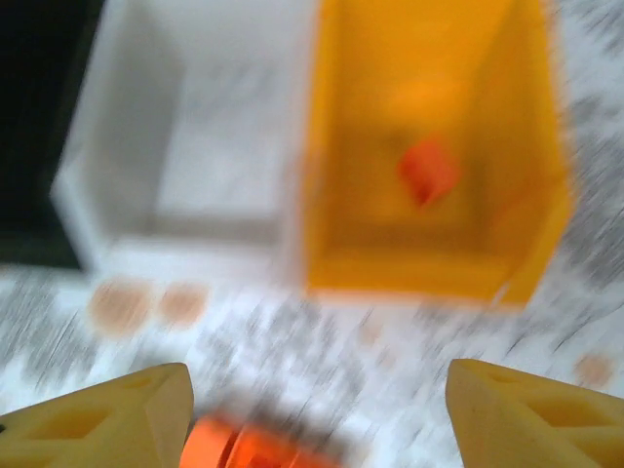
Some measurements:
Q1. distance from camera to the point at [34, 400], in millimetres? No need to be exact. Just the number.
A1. 233

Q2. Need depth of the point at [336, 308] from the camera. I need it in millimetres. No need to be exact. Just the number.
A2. 236

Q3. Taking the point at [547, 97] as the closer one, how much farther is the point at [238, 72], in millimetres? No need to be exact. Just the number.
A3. 105

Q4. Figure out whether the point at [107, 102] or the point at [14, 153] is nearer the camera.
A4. point at [107, 102]

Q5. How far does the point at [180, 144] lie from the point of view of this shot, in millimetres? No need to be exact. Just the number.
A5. 273

